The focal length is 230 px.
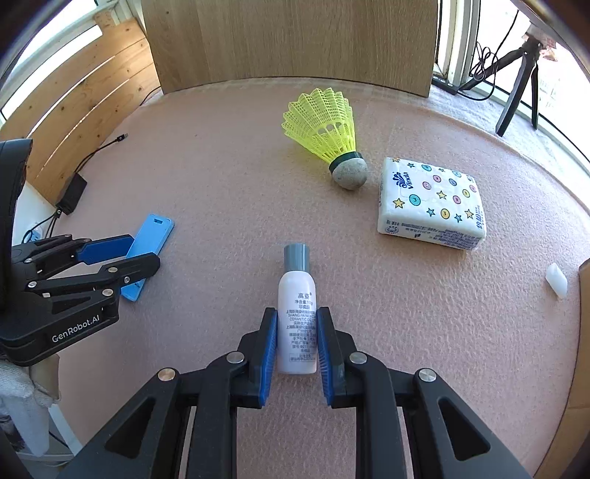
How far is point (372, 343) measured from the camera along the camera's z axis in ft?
0.39

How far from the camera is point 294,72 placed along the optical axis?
10.57 inches

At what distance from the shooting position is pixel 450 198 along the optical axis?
11.7 centimetres

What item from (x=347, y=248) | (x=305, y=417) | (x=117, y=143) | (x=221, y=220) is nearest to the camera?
(x=305, y=417)

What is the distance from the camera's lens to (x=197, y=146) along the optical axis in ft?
0.73

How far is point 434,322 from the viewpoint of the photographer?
117mm

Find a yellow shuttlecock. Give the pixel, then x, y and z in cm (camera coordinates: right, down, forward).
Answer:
(326, 129), at (2.2, -9.2, 14.7)

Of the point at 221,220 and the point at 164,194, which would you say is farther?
the point at 164,194

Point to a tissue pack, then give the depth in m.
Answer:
[431,203], 0.118 m

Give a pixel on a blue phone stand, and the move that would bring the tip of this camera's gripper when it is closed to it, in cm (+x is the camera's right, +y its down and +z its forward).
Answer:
[148, 247], offset (-12.6, -4.4, 3.4)

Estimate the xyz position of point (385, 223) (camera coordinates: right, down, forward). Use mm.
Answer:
(54, -19, 130)

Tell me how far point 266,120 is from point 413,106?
180mm

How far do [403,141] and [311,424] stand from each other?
24.0 centimetres

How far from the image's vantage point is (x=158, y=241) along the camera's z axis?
0.17 metres

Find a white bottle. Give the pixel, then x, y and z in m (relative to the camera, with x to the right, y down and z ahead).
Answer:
(297, 324), at (0.001, 0.034, 0.109)

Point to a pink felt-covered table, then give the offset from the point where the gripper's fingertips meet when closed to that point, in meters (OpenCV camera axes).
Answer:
[221,177], offset (-0.069, -0.108, 0.063)

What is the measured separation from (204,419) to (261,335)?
0.160 ft

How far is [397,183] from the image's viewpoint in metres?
0.13

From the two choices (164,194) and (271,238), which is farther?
(164,194)

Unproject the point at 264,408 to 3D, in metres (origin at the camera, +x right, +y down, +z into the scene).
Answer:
(-0.019, 0.089, 0.111)

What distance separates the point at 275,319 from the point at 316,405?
57 mm

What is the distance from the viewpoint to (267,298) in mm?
139
